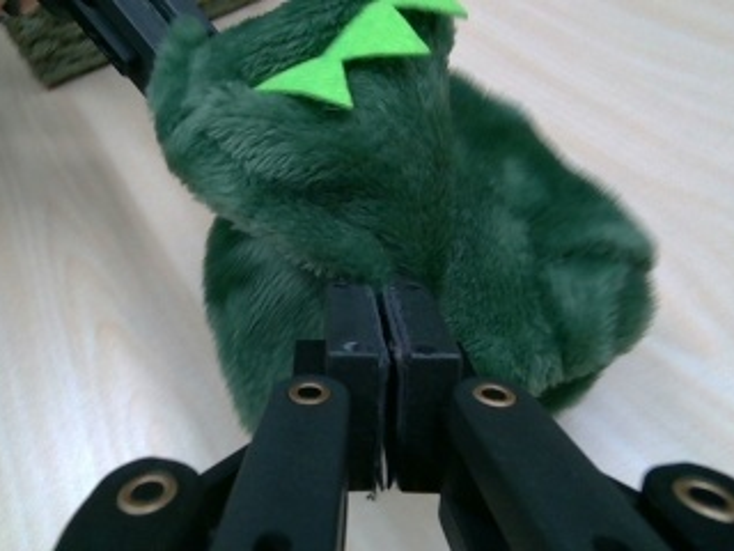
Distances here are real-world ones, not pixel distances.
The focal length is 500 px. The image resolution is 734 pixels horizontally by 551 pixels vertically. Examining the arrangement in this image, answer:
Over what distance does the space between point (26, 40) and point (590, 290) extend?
0.33m

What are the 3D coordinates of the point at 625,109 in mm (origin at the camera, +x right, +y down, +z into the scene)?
(124, -81, 252)

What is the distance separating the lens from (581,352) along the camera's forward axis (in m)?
0.10

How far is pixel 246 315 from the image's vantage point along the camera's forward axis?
0.352 ft

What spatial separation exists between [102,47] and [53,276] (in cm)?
11.5

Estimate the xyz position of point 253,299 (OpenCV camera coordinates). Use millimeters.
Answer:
(-25, 5, 106)

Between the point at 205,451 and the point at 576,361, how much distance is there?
0.12 meters

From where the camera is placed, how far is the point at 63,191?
0.794ft

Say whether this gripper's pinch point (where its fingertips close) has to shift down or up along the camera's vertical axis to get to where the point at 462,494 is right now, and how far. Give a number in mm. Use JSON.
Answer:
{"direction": "down", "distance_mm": 23}

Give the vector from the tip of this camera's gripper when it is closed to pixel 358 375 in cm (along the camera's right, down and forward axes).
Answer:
(0.0, 0.8, -3.9)

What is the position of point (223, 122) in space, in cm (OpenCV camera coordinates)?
(-3.2, -3.4, 10.9)

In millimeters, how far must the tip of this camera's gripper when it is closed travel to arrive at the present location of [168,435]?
100

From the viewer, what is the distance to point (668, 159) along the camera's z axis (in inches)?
9.09

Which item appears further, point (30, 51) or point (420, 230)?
point (30, 51)

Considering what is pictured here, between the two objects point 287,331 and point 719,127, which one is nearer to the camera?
point 287,331

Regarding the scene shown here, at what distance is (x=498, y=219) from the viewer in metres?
0.12

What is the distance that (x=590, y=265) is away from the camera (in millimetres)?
110

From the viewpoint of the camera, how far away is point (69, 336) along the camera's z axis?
0.630ft

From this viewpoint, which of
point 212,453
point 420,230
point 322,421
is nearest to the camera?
point 322,421

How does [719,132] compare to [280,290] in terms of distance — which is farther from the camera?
[719,132]

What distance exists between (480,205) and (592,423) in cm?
9.3

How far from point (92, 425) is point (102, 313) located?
0.159ft

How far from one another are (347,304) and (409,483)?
0.100ft

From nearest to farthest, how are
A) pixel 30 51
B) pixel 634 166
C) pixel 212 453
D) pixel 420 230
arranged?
pixel 420 230 < pixel 212 453 < pixel 634 166 < pixel 30 51

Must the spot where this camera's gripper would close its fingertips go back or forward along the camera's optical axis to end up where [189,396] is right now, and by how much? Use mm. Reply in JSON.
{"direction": "forward", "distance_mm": 63}

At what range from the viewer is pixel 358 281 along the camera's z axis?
97 mm

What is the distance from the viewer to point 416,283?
97 mm
